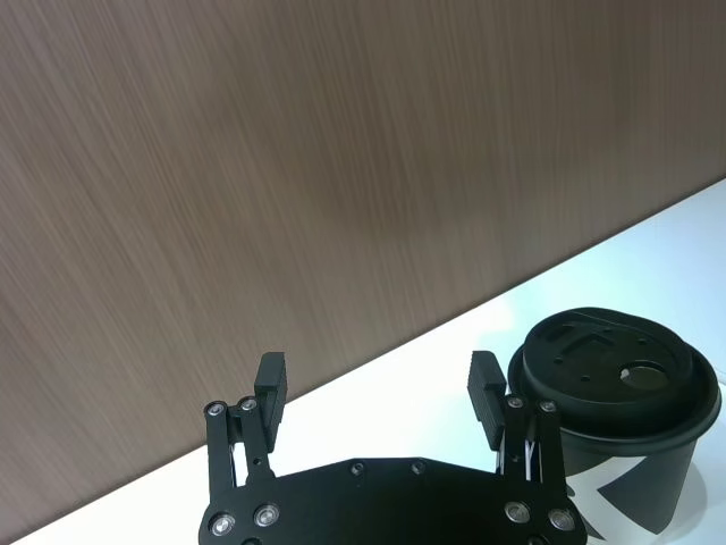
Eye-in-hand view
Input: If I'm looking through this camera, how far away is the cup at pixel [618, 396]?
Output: 18.7 centimeters.
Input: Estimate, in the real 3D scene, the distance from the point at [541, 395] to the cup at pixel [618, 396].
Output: 3.1 centimeters.
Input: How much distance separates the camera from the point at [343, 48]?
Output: 34.8 centimeters.
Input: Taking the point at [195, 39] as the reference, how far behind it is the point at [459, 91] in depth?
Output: 9.8 centimeters.
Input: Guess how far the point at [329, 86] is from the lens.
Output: 35.2 centimeters.
